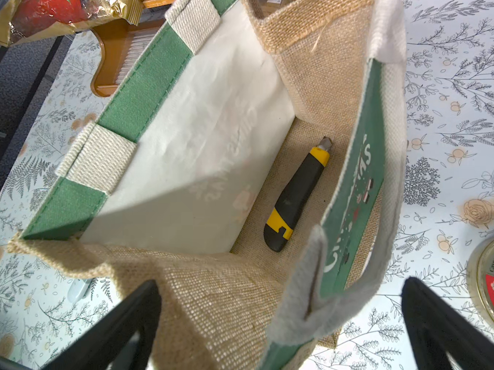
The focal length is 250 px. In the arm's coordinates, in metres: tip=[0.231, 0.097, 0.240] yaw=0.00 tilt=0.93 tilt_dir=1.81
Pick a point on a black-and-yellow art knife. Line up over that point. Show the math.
Black-and-yellow art knife: pixel (297, 193)
Spot straight below the gripper: (279, 292)
Gap right in the image ≈ -0.045 m (measured in the arm's xy plane; from this camera angle, the point appears right of the landing spot)
Gap up in the image ≈ 0.101 m
Image right, in the arm's axes = (cos(yaw), sin(yaw)) = (cos(0.00), sin(0.00)) = (1.000, 0.000)
Image up, in the arm's axes = (-sin(yaw), cos(yaw)) = (0.000, 1.000)
Move = gap right · image right + gap up · image up = -0.045 · (1.000, 0.000) + 0.101 · (0.000, 1.000) = (-0.045, 0.101) m
New position = tip + move = (0.231, 0.097) + (-0.045, 0.101) = (0.186, 0.198) m
Length of the move = √((-0.045)² + 0.101²) = 0.111 m
Lined up already (within 0.02 m)? 0.111 ≥ 0.02, so no
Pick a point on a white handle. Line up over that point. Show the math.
White handle: pixel (306, 292)
Spot straight below the gripper: (279, 292)
Gap right in the image ≈ 0.011 m
Gap up in the image ≈ 0.000 m
Image right, in the arm's axes = (cos(yaw), sin(yaw)) = (cos(0.00), sin(0.00)) = (1.000, 0.000)
Image up, in the arm's axes = (-sin(yaw), cos(yaw)) = (0.000, 1.000)
Move = gap right · image right + gap up · image up = 0.011 · (1.000, 0.000) + 0.000 · (0.000, 1.000) = (0.011, 0.000) m
New position = tip + move = (0.231, 0.097) + (0.011, 0.000) = (0.242, 0.097) m
Length of the move = √(0.011² + 0.000²) = 0.011 m
Lined up already (within 0.02 m)? 0.011 < 0.02, so yes
